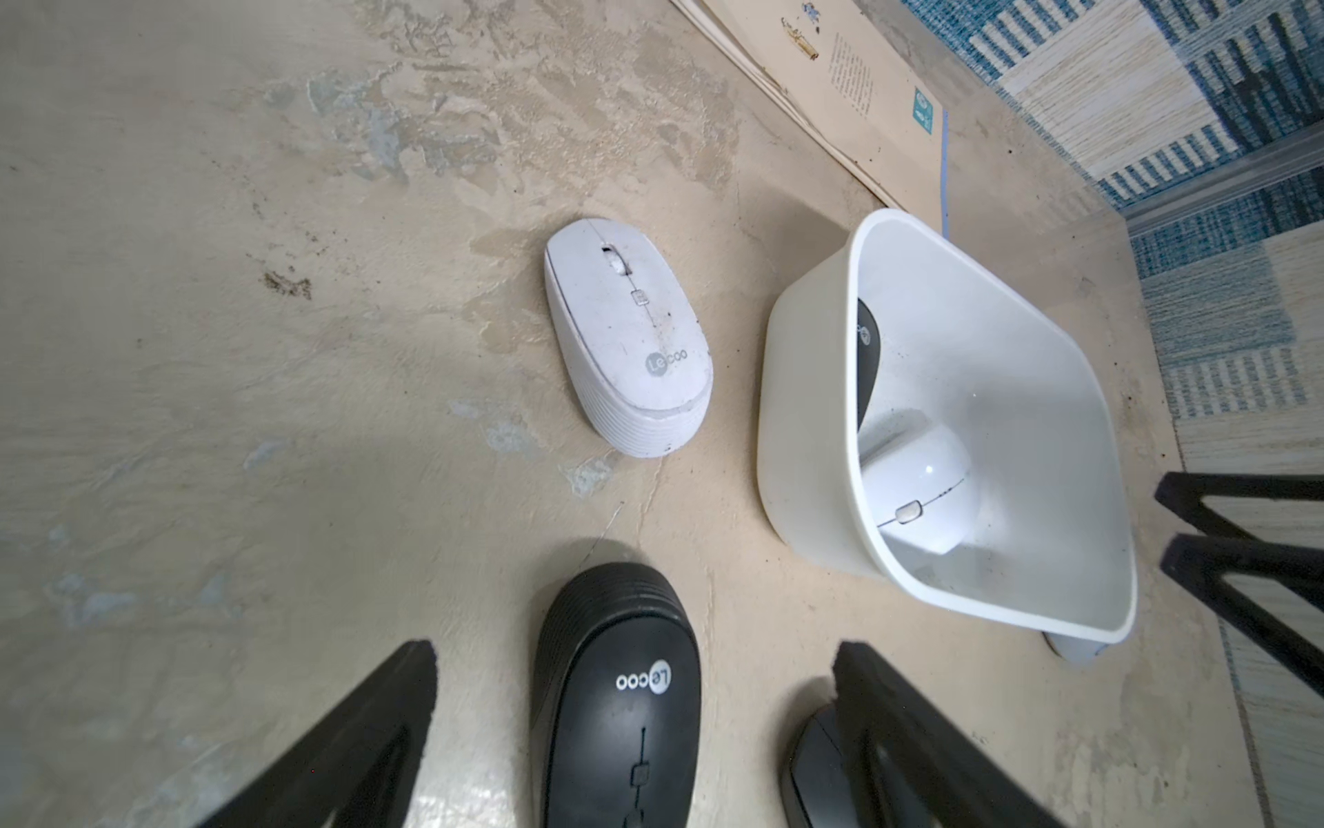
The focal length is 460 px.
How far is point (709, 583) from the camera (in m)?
0.20
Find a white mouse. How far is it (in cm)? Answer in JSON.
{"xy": [921, 490], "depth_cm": 24.3}
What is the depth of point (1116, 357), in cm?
51.4
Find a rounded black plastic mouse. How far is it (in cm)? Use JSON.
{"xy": [614, 746], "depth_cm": 14.0}
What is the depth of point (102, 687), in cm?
11.4
